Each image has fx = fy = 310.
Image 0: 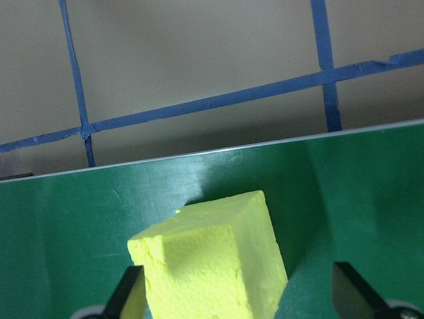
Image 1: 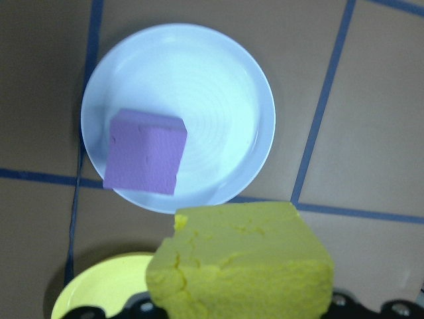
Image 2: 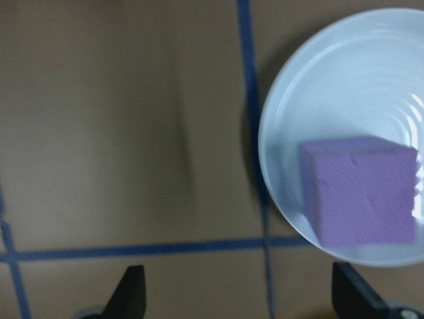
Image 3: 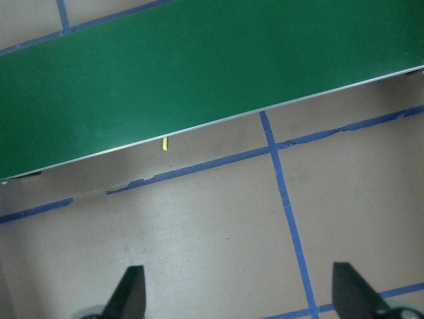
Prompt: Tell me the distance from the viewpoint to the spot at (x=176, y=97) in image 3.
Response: I'd say 14.5 inches.

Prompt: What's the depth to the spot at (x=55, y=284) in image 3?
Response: That's 18.2 inches.

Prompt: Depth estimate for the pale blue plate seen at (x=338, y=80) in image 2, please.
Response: 10.0 inches.

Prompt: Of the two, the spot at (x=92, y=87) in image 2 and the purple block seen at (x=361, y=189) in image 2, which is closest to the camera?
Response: The purple block seen at (x=361, y=189) in image 2, it seems.

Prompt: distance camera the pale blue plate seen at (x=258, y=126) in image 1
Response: 13.4 inches, roughly.

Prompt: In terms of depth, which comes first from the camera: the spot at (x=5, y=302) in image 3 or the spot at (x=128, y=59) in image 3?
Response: The spot at (x=128, y=59) in image 3 is nearer the lens.

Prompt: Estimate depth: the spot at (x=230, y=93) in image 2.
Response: I'd estimate 10.3 inches.

